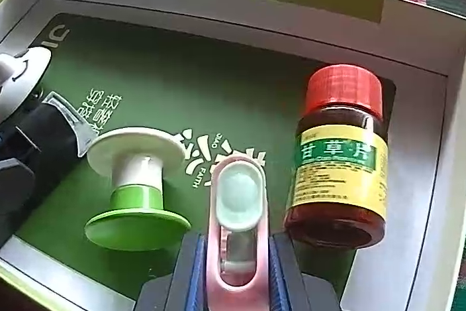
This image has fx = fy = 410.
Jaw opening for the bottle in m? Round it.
0.03
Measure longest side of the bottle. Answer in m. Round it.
0.06
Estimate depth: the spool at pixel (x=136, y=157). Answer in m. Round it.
0.13
